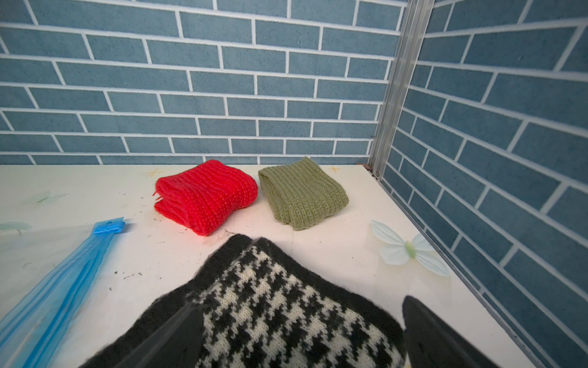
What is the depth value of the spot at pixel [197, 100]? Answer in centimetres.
Somewhere near 40.8 centimetres.
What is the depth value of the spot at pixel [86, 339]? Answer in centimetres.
Somewhere near 17.8 centimetres.
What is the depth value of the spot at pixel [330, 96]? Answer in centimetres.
Somewhere near 44.6 centimetres.
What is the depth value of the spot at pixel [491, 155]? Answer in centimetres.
Somewhere near 27.9 centimetres.
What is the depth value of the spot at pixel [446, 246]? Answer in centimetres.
Somewhere near 35.5 centimetres.
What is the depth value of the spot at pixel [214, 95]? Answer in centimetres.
Somewhere near 40.7 centimetres.
